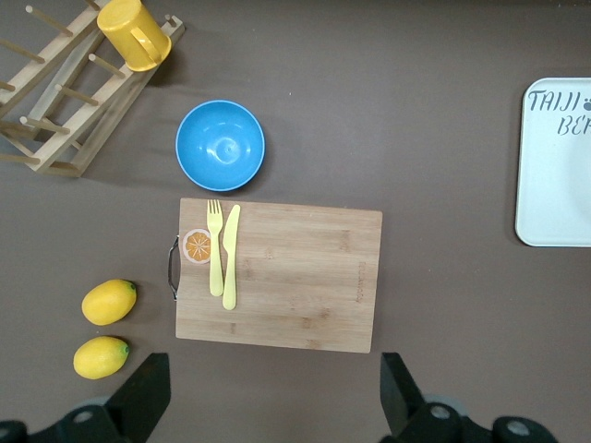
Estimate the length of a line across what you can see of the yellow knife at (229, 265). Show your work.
True span ≈ 16.6 cm
Opposite edges: (227, 309), (232, 209)
Span in the image = √((232 − 227)² + (309 − 209)²) = 100 px
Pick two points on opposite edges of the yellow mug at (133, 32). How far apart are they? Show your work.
True span ≈ 6.5 cm
Opposite edges: (115, 47), (153, 18)
Span in the image = √((153 − 115)² + (47 − 18)²) = 48 px
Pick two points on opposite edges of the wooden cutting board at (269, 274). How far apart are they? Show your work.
True span ≈ 31.9 cm
Opposite edges: (181, 268), (375, 282)
Span in the image = √((375 − 181)² + (282 − 268)²) = 195 px
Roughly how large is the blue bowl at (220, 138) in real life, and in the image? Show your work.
True span ≈ 13.4 cm
Opposite edges: (220, 100), (220, 190)
Span in the image = 190 − 100 = 90 px
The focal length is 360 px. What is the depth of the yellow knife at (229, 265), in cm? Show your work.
Depth = focal length × true span ÷ span in the image = 360 × 16.6 ÷ 100 = 59.8 cm
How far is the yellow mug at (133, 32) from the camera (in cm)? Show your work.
Depth = focal length × true span ÷ span in the image = 360 × 6.5 ÷ 48 = 48.8 cm
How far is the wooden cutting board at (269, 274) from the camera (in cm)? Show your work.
Depth = focal length × true span ÷ span in the image = 360 × 31.9 ÷ 195 = 58.9 cm
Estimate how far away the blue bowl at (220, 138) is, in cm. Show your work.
Depth = focal length × true span ÷ span in the image = 360 × 13.4 ÷ 90 = 53.6 cm
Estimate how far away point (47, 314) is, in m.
0.615
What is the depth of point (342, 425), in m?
0.614
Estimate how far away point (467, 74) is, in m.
0.561
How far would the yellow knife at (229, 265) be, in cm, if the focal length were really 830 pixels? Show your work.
Depth = focal length × true span ÷ span in the image = 830 × 16.6 ÷ 100 = 137.8 cm
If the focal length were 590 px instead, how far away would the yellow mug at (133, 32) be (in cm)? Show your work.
Depth = focal length × true span ÷ span in the image = 590 × 6.5 ÷ 48 = 79.9 cm
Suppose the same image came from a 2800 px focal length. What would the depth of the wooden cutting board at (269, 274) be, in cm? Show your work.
Depth = focal length × true span ÷ span in the image = 2800 × 31.9 ÷ 195 = 458.1 cm
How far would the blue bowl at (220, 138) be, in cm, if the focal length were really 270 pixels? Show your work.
Depth = focal length × true span ÷ span in the image = 270 × 13.4 ÷ 90 = 40.2 cm
